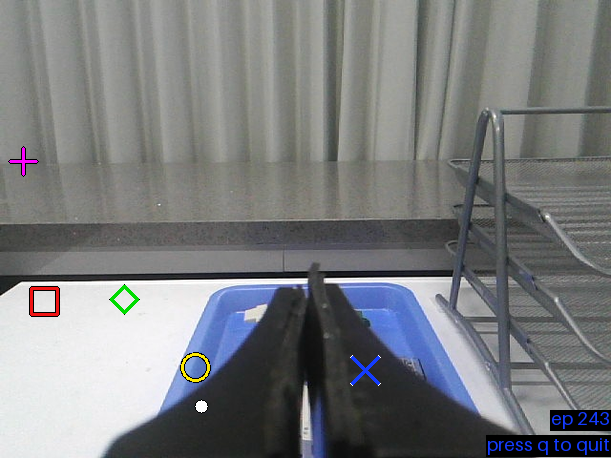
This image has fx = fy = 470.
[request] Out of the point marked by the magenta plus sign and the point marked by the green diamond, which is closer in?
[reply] point marked by the green diamond
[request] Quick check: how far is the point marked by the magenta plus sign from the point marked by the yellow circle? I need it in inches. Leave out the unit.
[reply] 45.2
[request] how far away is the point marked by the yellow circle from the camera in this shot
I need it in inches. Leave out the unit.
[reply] 18.2
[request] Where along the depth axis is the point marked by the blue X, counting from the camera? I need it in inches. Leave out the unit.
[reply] 3.0
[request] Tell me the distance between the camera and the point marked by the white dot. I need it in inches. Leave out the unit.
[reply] 2.7
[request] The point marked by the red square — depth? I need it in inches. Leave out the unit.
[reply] 26.6
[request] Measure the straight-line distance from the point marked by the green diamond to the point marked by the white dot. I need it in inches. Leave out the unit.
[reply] 26.3
